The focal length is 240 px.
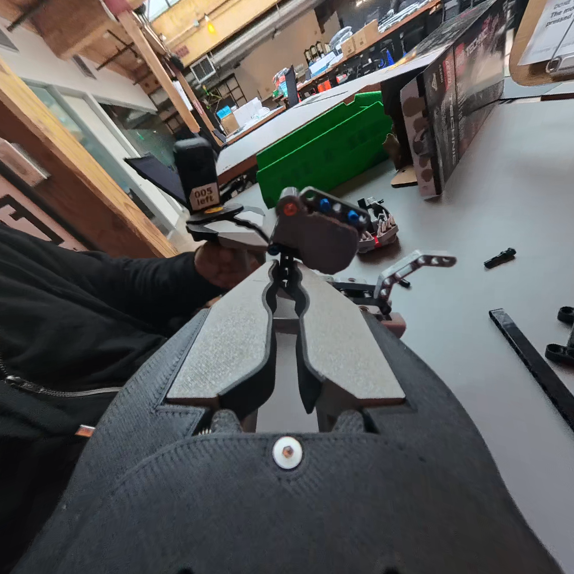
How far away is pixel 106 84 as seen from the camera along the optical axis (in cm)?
453.7

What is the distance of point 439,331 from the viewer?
0.645ft

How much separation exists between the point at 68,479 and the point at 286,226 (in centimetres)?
28.4

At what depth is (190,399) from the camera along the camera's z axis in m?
0.064

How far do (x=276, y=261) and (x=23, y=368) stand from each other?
0.311m

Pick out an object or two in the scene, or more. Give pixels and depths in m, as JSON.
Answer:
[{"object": "Lego box", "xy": [451, 100], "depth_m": 0.303}, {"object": "long black beam", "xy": [529, 357], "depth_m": 0.152}, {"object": "green bin", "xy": [323, 153], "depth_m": 0.457}, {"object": "smaller sub-assembly", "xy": [377, 230], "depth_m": 0.277}]

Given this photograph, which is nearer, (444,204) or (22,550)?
(22,550)

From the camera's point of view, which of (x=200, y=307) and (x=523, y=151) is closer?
(x=523, y=151)

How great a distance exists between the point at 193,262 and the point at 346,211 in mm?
309

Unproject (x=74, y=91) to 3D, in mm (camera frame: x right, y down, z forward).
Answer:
(-3161, -2915, 3584)

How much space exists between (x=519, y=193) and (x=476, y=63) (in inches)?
8.85

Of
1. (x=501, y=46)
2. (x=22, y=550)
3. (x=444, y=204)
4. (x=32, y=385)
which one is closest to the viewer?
(x=22, y=550)

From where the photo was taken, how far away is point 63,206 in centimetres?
83.1

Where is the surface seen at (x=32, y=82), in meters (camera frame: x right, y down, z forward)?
(-3.108, -2.508, 2.943)

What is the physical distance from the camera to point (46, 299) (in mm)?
309

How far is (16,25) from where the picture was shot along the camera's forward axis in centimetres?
298.1

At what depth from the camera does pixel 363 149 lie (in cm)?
46.4

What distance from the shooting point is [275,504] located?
0.141 ft
